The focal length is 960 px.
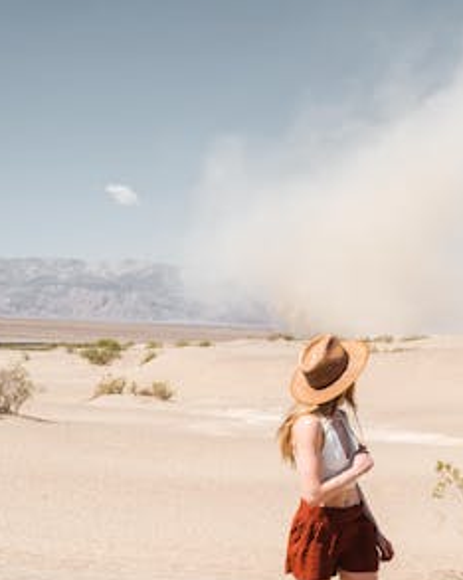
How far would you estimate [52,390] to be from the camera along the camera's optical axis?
39596 mm

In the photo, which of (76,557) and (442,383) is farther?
(442,383)

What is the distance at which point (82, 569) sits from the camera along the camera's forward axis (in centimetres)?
1061

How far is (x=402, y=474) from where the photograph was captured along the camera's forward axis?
17.9 metres

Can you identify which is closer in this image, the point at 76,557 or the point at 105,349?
the point at 76,557

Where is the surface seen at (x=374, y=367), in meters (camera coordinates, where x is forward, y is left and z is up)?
(40.94, -6.21, -3.36)

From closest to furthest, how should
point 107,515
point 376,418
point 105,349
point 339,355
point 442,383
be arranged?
point 339,355 → point 107,515 → point 376,418 → point 442,383 → point 105,349

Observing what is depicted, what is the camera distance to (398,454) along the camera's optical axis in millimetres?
20787

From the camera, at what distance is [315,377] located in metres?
4.74

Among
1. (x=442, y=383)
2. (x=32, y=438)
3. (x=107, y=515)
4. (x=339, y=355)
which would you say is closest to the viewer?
(x=339, y=355)

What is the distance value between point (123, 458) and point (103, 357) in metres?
32.9

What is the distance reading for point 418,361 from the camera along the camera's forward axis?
131ft

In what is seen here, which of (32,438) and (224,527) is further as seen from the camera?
(32,438)

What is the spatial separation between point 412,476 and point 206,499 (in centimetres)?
422

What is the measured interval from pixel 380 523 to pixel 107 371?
3588cm

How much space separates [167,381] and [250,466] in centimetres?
2319

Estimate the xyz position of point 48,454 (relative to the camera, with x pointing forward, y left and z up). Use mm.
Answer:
(20069, 3761, -3424)

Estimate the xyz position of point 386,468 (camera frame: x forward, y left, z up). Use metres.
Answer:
(18.53, -3.06, -3.53)

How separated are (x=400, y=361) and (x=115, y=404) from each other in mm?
13515

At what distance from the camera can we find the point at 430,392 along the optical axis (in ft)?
118

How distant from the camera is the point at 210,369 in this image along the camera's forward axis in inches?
1704

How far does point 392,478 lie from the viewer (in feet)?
57.1

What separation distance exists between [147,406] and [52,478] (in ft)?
50.4
